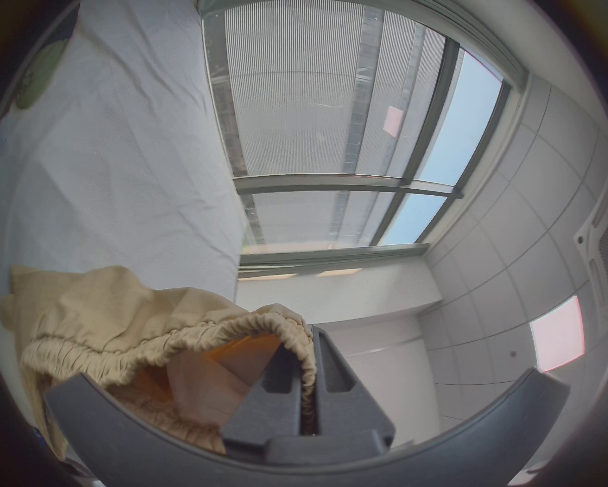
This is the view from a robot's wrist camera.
Query: ok so the point at <354, 363> and the point at <444, 189>, which one is further away from the camera in this shot
Result: the point at <354, 363>
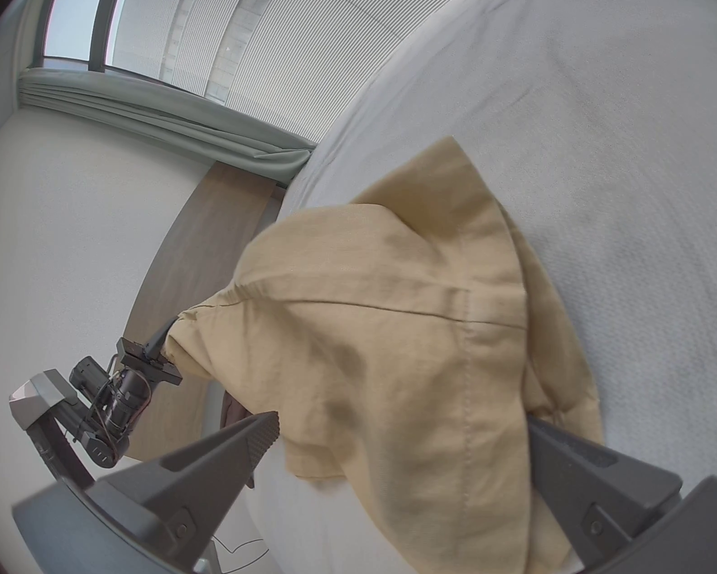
Query: ok so the point at <311, 469> and the point at <253, 272>, which one is further away from the camera in this shot
Result: the point at <311, 469>
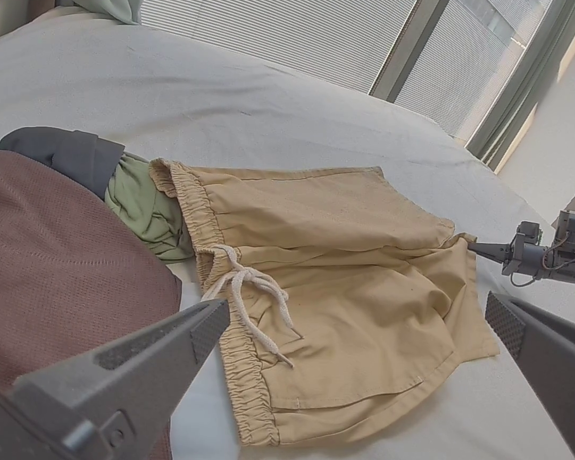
Query: ok so the point at <178, 128> and the point at <376, 76>, which one is further away from the camera in this shot
Result: the point at <376, 76>
